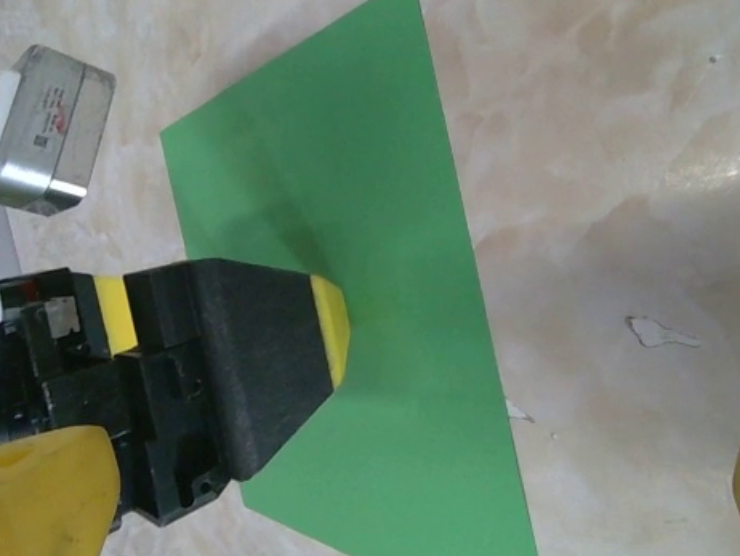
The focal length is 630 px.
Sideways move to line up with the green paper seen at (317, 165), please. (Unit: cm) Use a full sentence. The left-right offset of the green paper seen at (317, 165) with respect to the end effector is 3.7 centimetres to the left.
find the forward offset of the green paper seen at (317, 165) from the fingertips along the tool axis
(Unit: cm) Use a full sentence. Measured along the approach axis, the fingertips are short of the green paper seen at (317, 165) by 14.0 centimetres.
